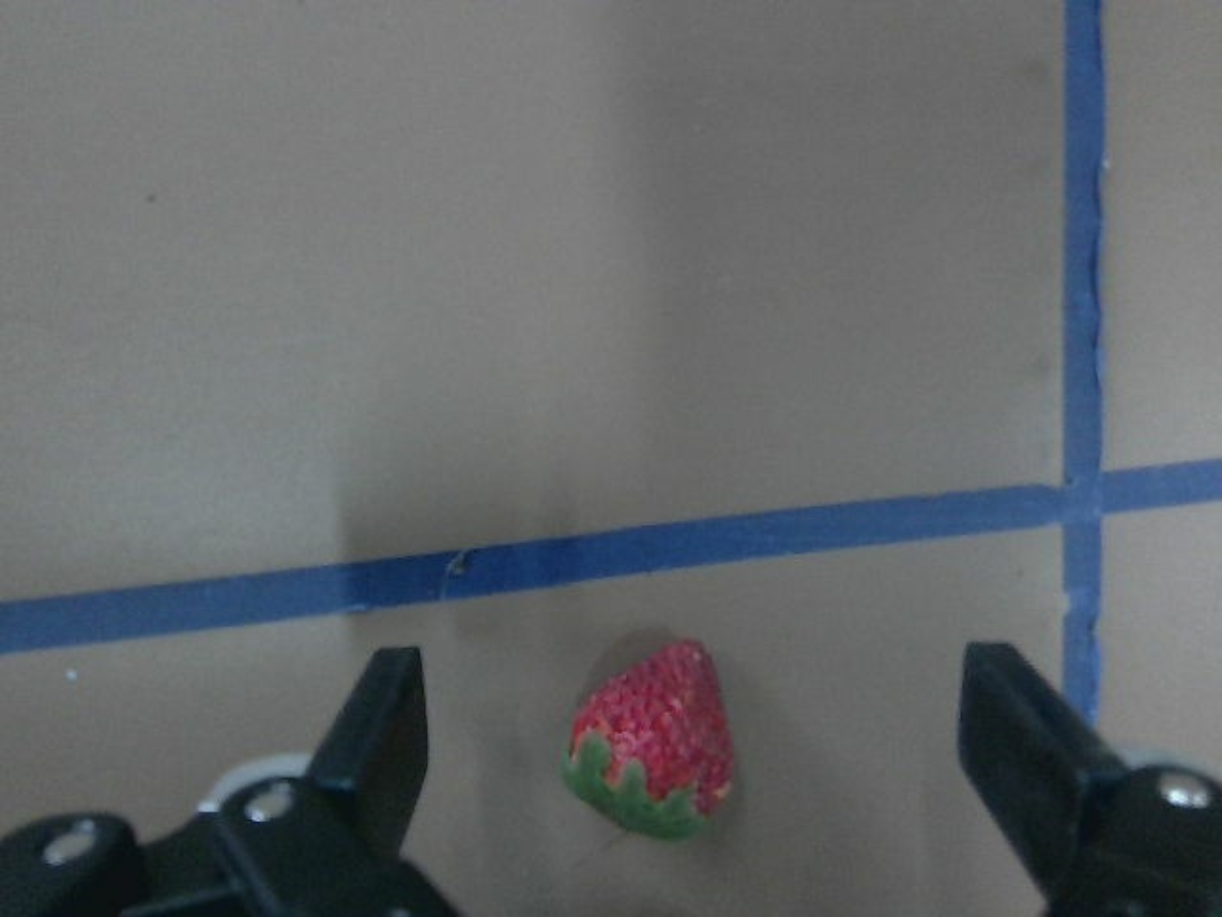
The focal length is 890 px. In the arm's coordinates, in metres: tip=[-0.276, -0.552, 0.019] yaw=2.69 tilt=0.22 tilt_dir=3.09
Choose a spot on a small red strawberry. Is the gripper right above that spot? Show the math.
Small red strawberry: pixel (652, 736)
Going straight down, the gripper lands at: (666, 638)
Offset right in the picture ~ -0.006 m
Offset up in the picture ~ -0.012 m
Picture right, in the arm's axes = (cos(yaw), sin(yaw)) = (cos(2.69), sin(2.69)) = (-0.900, 0.436)
Picture up, in the arm's axes = (-sin(yaw), cos(yaw)) = (-0.436, -0.900)
Move = offset right * picture right + offset up * picture up = -0.006 * (-0.900, 0.436) + (-0.012) * (-0.436, -0.900) = (0.011, 0.008) m
New position = tip + move = (-0.276, -0.552) + (0.011, 0.008) = (-0.265, -0.544) m
Distance to move = sqrt(0.011**2 + 0.008**2) = 0.014 m
Lined up (within 0.02 m)? 0.014 < 0.02, so yes
